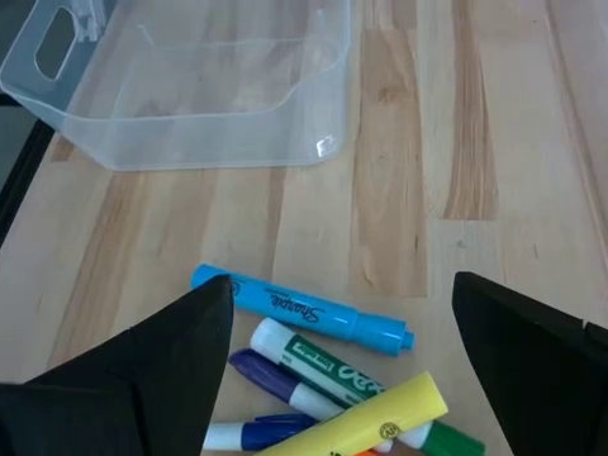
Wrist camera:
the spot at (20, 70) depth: 24.1cm
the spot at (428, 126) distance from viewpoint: 27.2cm
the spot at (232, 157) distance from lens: 26.6cm
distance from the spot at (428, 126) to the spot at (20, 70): 25.0cm
